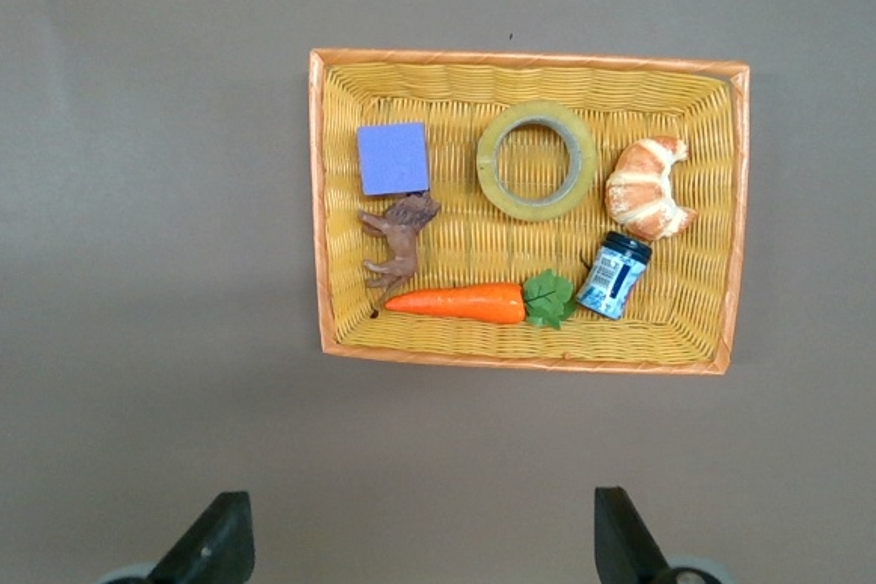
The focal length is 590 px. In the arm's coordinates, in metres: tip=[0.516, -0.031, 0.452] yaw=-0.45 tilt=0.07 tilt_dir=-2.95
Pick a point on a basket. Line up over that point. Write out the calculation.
Basket: at (520, 62)
Going straight down, the gripper lands at: (474, 273)
Error right in the image ≈ 0.045 m
Error up in the image ≈ 0.196 m
Image right, in the arm's axes = (cos(yaw), sin(yaw)) = (cos(-0.45), sin(-0.45)) = (0.900, -0.435)
Image up, in the arm's axes = (-sin(yaw), cos(yaw)) = (0.435, 0.900)
Move = error right · image right + error up · image up = 0.045 · (0.900, -0.435) + 0.196 · (0.435, 0.900) = (0.126, 0.157) m
Target = tip + move = (0.516, -0.031) + (0.126, 0.157) = (0.642, 0.126) m
Length of the move = √(0.126² + 0.157²) = 0.201 m
Already lined up (within 0.02 m)? 0.201 ≥ 0.02, so no
